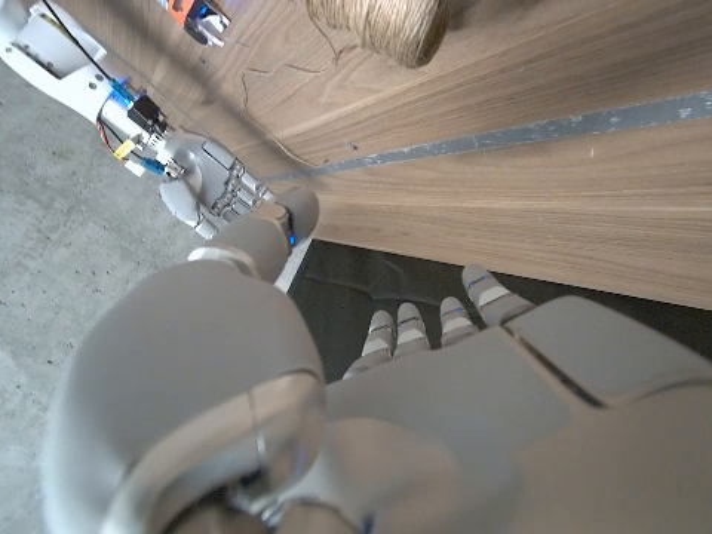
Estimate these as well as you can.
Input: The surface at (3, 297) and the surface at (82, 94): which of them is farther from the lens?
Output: the surface at (3, 297)
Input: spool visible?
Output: yes
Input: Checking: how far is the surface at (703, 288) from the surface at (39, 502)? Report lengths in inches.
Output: 52.5 inches
